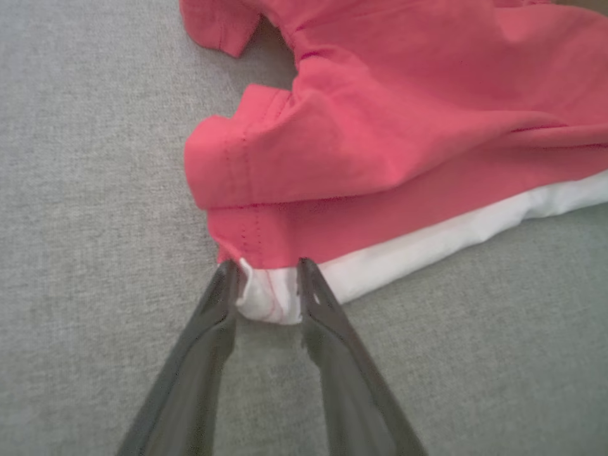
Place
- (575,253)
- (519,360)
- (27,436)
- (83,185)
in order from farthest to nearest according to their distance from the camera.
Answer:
(575,253)
(519,360)
(83,185)
(27,436)

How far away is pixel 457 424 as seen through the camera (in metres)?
0.112

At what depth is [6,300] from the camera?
8.0 cm

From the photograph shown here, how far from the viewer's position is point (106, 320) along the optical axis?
8.7 cm

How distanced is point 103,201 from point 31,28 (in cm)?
11.3

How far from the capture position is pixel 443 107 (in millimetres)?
143

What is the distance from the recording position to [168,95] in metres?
0.135

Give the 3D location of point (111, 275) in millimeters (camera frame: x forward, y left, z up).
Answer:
(93, 62, -15)

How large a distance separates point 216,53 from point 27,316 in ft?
0.481

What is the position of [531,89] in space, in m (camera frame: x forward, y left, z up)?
(0.168, -0.114, 0.070)

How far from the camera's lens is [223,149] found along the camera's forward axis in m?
0.090

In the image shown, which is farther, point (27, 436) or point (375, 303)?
point (375, 303)

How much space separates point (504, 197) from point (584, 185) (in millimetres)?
56

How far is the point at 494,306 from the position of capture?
137 mm

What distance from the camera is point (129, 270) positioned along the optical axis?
9.5 centimetres

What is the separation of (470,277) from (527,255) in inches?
1.58

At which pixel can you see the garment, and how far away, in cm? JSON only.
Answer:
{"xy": [399, 126], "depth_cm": 11.6}

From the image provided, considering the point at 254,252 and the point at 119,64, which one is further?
the point at 119,64
